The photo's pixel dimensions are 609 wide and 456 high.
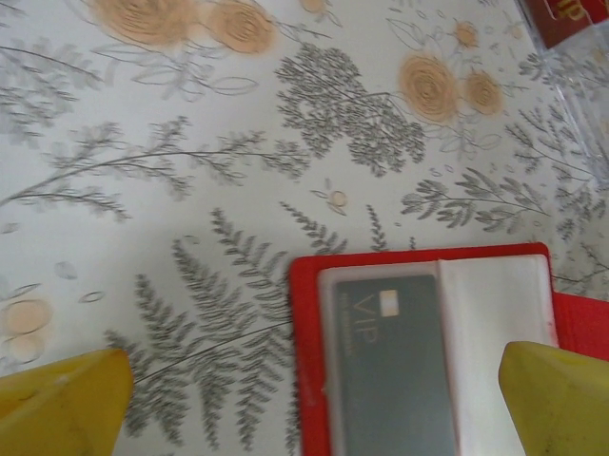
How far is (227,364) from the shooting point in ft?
0.462

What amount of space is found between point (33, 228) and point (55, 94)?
0.164ft

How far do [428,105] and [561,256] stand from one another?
4.93 inches

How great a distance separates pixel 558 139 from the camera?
0.801ft

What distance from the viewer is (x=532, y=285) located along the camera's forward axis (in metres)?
0.202

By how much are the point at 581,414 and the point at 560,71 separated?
0.881 feet

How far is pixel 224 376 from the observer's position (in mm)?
140

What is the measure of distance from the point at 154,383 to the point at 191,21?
148 millimetres

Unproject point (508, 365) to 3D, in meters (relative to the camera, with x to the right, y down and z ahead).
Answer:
(0.050, 0.034, 0.091)

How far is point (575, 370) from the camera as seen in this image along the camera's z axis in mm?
73

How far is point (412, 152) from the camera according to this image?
19.4 centimetres

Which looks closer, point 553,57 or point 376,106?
point 376,106

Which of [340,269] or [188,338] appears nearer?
[188,338]

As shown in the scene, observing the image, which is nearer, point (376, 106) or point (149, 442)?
point (149, 442)

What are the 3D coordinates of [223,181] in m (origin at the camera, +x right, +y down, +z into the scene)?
(-0.035, -0.019, 0.153)

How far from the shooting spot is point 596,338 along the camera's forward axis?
0.191m

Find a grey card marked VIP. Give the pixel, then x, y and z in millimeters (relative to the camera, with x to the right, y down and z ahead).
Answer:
(390,370), at (36, 61, 158)

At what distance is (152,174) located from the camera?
5.61 inches
